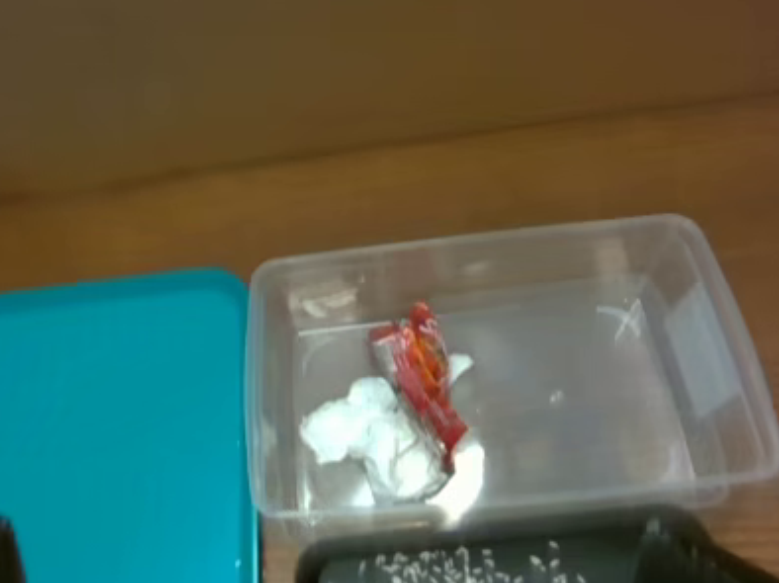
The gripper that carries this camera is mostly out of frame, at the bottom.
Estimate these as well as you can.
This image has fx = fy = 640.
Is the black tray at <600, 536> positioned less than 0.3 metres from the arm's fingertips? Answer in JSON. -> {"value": false}
